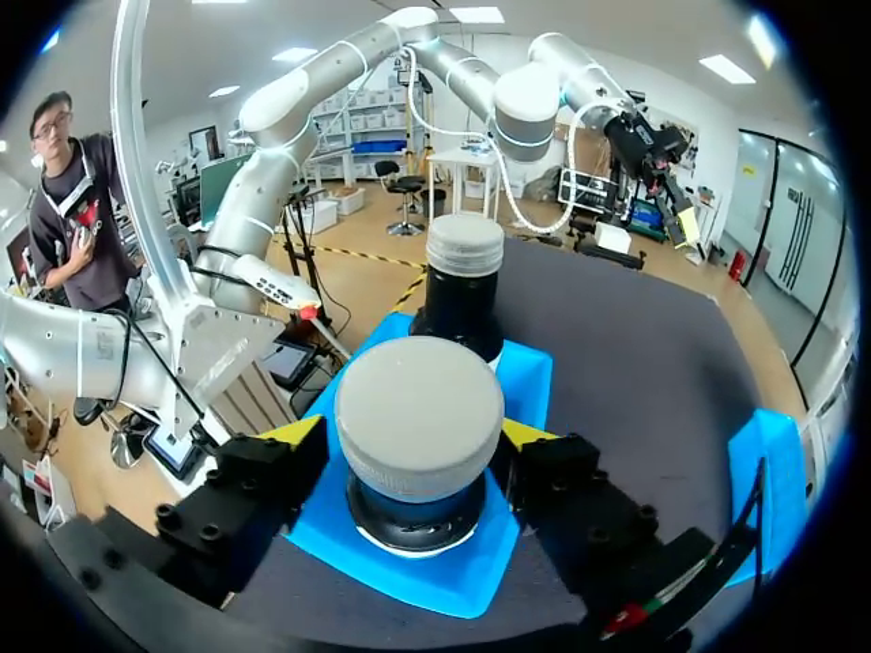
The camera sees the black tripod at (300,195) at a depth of 1.05 m.
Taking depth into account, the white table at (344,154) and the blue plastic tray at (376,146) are 0.98 m apart.
